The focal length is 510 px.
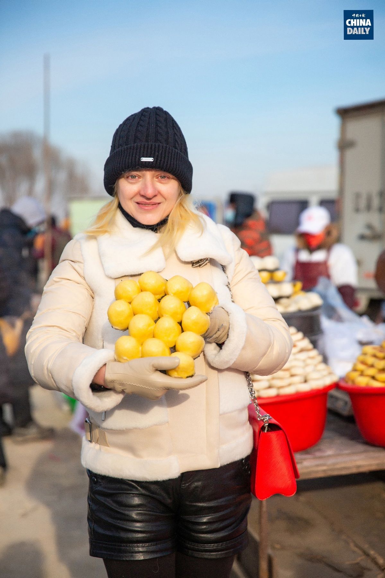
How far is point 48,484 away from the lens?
12.5 feet

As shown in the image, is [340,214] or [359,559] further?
[340,214]

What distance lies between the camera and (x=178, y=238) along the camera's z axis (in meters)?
1.67

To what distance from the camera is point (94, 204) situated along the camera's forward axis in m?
14.2

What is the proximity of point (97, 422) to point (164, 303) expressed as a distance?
19.9 inches

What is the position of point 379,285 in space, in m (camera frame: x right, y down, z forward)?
(1.52, -0.03, 4.16)

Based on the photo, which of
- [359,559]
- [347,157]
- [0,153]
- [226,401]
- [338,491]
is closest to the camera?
[226,401]

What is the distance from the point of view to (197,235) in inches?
66.3

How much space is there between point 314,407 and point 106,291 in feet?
4.89

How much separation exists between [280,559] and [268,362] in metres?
1.88

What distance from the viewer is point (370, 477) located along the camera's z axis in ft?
12.7

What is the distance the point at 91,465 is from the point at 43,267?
24.6 meters

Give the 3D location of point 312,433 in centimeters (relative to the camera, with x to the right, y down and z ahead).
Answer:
(63, 76, 268)

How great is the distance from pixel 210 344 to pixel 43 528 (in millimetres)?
2427

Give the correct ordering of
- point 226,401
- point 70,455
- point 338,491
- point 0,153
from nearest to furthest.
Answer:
point 226,401, point 338,491, point 70,455, point 0,153

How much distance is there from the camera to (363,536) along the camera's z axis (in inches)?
121

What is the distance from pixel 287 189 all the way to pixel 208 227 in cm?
1188

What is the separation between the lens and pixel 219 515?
1.60 metres

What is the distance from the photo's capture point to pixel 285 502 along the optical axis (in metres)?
3.57

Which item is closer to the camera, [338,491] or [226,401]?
[226,401]

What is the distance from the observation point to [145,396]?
133cm

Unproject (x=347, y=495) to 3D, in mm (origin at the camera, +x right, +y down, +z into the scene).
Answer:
(1097, 1464, 3609)

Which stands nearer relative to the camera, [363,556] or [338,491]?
[363,556]
